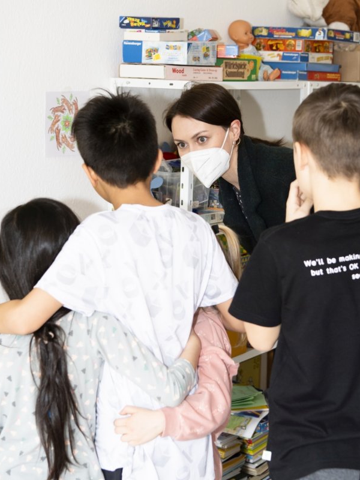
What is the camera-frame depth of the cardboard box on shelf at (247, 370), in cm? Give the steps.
Edges: (258, 355), (258, 388)
Physical span across the view ≈ 13.7 cm
Apparent span = 388 − 355 = 33 px
Focal length ≈ 680 px
Depth = focal length × physical span / apparent span = 680 × 13.7 / 33 = 282.3 cm
